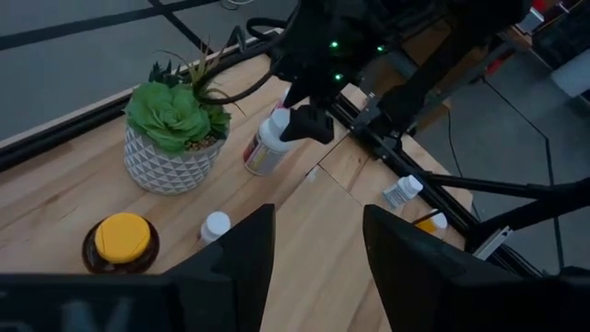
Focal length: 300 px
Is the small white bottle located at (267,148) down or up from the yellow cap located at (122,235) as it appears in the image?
up
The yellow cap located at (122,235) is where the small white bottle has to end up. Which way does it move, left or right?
left
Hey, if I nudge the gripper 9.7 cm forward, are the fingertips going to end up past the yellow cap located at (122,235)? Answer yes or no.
No
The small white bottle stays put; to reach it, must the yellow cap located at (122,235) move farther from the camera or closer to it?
farther
